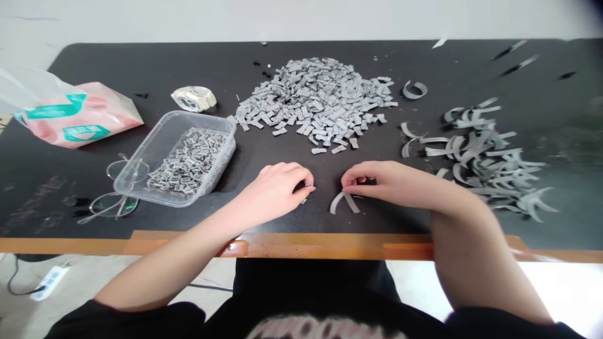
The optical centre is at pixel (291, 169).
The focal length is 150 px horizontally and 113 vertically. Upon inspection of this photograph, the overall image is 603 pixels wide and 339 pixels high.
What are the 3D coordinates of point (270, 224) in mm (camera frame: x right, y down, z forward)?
(-33, 115, 233)

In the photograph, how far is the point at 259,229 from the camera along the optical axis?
0.231m

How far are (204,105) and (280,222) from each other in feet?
1.008

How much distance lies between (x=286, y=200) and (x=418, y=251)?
22.9 cm

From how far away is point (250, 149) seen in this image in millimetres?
269

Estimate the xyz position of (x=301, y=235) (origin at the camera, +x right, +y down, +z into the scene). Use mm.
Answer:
(15, 135, 226)

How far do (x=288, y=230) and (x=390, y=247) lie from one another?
156mm

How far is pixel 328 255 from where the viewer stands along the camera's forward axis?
216 millimetres

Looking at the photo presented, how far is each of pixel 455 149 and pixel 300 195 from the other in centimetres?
30.1

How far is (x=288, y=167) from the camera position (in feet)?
0.690

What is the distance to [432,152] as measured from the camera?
25.4 centimetres

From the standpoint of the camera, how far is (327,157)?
26.3cm

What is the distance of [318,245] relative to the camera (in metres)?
0.221

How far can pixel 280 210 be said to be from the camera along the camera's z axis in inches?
6.83

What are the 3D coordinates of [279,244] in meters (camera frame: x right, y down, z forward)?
(-0.017, 0.150, 0.223)

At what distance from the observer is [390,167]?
0.174 m

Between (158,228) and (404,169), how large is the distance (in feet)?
1.231
